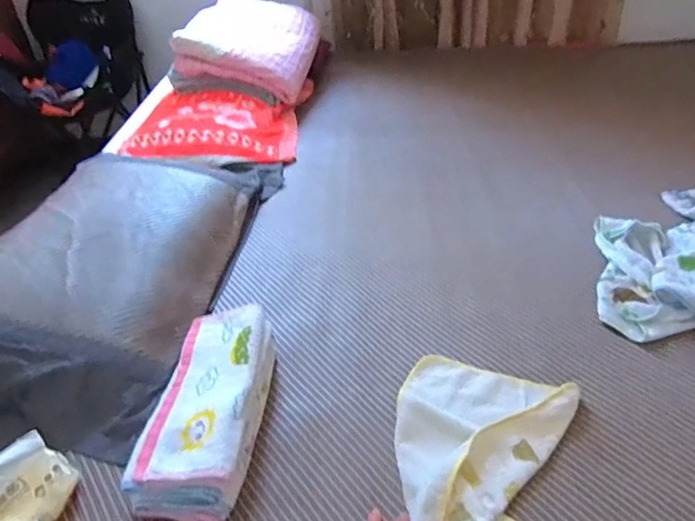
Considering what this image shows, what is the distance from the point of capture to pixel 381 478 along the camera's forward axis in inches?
25.02

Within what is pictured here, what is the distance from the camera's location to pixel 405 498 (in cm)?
60.4

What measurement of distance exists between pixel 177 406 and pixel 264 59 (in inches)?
40.92

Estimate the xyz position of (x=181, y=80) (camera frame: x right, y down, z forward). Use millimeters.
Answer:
(-488, -529, 1454)

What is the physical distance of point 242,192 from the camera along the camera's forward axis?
1.048m

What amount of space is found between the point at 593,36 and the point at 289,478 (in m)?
1.909

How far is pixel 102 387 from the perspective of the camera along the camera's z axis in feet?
2.213

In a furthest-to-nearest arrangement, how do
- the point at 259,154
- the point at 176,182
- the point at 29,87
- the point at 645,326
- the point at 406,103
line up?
the point at 29,87, the point at 406,103, the point at 259,154, the point at 176,182, the point at 645,326

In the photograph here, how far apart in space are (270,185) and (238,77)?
1.446 ft

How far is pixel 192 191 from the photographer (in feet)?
3.172

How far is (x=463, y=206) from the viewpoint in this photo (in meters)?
1.051

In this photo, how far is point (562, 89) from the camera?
5.189 ft

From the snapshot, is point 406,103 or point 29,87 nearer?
point 406,103

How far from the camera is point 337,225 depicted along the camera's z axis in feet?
3.341

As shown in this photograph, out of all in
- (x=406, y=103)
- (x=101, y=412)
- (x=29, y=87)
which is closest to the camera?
(x=101, y=412)

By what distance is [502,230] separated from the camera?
970mm

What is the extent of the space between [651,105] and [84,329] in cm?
164.8

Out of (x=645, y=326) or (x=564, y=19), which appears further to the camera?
(x=564, y=19)

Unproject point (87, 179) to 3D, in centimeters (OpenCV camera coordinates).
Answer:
(-50.5, -15.8, 96.9)

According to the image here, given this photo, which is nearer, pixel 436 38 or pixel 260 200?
pixel 260 200

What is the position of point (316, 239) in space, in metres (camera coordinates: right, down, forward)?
(-0.062, -0.043, 0.993)

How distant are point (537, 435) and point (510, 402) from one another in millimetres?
61

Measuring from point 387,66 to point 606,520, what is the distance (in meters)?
1.573
